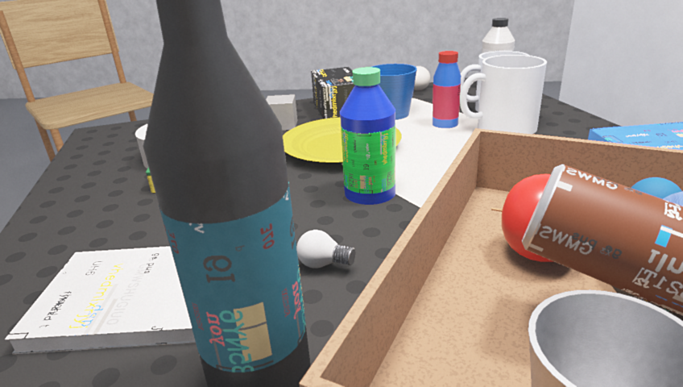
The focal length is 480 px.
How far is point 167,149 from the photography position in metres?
0.236

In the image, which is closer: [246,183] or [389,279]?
[246,183]

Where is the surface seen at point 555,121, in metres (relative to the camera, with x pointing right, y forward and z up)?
(0.349, 0.776, 0.118)

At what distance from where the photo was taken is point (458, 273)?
1.427ft

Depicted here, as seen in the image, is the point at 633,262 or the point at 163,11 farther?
the point at 633,262

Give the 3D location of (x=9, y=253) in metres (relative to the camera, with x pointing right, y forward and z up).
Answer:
(-0.360, 0.516, -0.065)

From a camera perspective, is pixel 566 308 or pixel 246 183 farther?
pixel 566 308

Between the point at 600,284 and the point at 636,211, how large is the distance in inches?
5.40

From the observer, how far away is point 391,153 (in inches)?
21.49

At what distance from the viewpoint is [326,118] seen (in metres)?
0.826

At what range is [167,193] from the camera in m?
0.249

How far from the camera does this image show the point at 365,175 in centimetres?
54.7

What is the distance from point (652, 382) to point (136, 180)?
0.623 metres

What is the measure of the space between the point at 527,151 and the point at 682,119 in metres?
0.507

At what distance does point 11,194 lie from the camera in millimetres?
2284

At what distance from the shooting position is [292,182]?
2.068 feet

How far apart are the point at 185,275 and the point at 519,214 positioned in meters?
0.282
